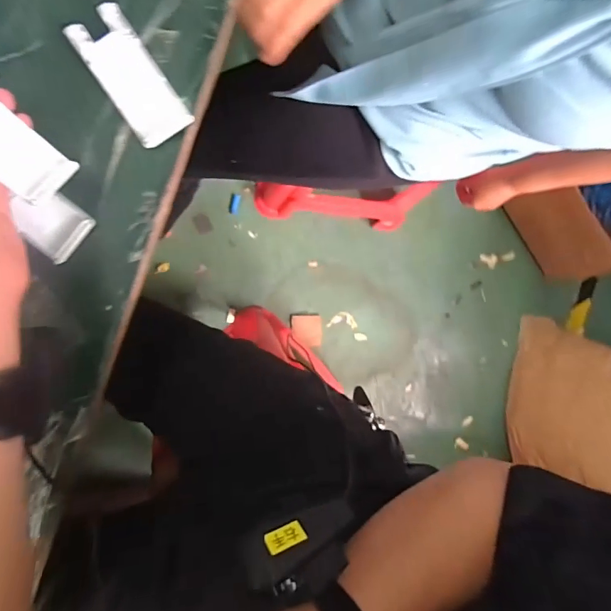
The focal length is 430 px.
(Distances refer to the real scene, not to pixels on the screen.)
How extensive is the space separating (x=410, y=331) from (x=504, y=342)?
0.285 m

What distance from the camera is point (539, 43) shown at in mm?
310

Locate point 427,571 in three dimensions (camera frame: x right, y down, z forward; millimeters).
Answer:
(73, 162, 285)

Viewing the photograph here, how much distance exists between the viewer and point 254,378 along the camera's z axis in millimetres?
527

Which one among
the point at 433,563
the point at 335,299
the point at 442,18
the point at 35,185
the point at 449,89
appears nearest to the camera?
the point at 35,185

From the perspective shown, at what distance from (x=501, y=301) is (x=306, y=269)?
22.36 inches

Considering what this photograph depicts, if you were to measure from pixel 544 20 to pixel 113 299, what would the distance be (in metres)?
0.362

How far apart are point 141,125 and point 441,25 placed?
0.250 metres

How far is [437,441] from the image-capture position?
1245mm

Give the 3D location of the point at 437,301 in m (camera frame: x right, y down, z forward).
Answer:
(0.349, -0.016, 1.217)

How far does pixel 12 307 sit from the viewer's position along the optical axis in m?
0.218

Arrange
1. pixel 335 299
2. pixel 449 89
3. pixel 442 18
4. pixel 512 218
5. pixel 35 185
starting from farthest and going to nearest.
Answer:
pixel 512 218 → pixel 335 299 → pixel 449 89 → pixel 442 18 → pixel 35 185

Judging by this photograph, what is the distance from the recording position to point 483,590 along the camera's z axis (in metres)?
0.279

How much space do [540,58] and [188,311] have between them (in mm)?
912

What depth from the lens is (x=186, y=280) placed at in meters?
1.078

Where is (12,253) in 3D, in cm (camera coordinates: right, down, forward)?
(-16.1, -2.9, 22.0)

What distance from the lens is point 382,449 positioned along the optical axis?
48.3 centimetres

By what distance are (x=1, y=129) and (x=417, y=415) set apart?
1175mm

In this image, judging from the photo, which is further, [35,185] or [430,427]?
[430,427]

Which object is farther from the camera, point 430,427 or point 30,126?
point 430,427

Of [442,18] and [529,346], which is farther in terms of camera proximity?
[529,346]

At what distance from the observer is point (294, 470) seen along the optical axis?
48.9 centimetres

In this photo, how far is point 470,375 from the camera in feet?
4.130
